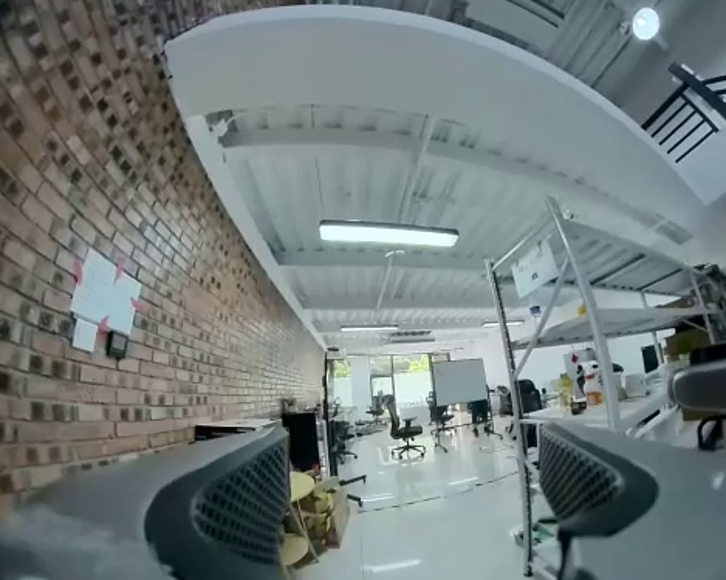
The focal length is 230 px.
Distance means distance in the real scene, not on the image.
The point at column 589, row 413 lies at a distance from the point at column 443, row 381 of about 3.57m.
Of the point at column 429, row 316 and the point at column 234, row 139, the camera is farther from the point at column 429, row 316.
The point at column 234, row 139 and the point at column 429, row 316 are 4.28m apart.
